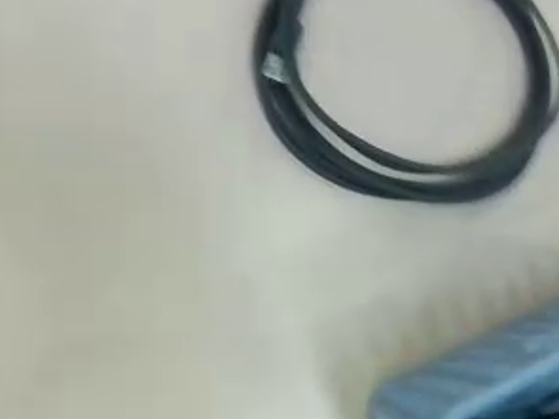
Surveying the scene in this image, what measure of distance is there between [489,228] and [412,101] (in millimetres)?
80

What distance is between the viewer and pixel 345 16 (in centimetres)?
36.6

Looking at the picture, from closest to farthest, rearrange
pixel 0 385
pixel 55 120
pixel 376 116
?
1. pixel 0 385
2. pixel 55 120
3. pixel 376 116

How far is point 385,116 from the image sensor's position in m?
0.362

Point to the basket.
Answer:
(501, 368)

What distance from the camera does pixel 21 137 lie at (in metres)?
0.334

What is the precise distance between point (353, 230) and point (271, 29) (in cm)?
11.3

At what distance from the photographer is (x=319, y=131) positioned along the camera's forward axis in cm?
35.3

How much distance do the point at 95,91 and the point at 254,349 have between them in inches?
6.10

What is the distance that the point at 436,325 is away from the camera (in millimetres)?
352

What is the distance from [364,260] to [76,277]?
0.480 feet

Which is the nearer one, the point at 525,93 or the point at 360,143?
the point at 360,143

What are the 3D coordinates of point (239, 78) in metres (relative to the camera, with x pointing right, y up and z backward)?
(-0.020, 0.068, -0.353)

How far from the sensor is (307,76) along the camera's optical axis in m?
0.358

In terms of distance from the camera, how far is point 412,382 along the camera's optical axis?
31.9 cm

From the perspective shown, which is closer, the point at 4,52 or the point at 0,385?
the point at 0,385

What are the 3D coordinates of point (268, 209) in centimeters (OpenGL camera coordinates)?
(-0.6, 0.0, -34.7)

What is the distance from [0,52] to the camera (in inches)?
13.29

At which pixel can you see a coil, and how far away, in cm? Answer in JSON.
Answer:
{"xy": [273, 74], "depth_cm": 34.6}
